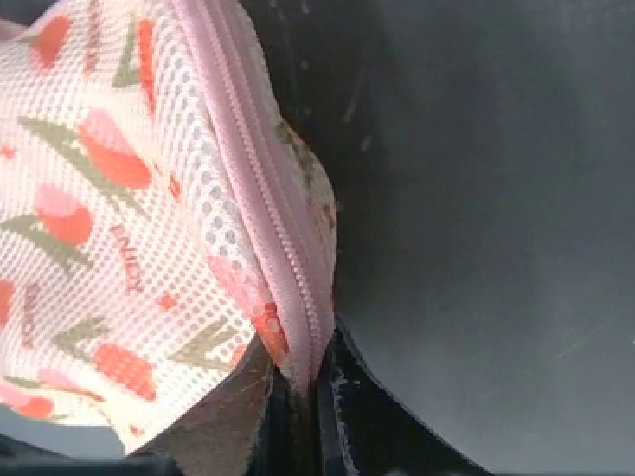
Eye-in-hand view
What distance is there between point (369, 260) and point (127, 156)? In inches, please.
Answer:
Estimated: 3.0 in.
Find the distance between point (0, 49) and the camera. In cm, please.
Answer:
About 20.9 cm from the camera.
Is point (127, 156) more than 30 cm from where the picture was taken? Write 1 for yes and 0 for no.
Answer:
0
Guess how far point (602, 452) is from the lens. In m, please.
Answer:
Somewhere near 0.178 m.
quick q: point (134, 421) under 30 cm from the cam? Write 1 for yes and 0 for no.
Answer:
1
